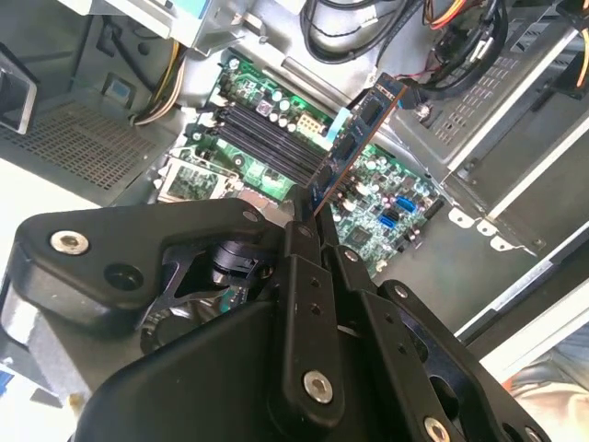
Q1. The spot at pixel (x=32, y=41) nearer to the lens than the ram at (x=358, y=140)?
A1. No.

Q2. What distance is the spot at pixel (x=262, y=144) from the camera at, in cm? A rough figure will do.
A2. 33 centimeters.

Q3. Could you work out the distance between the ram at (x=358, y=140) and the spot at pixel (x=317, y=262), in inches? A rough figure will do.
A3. 2 inches.

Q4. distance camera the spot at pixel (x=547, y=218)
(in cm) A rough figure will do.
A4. 26 centimeters.

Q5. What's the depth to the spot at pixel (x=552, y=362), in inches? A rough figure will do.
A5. 34 inches.

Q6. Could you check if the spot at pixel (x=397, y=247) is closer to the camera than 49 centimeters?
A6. Yes.

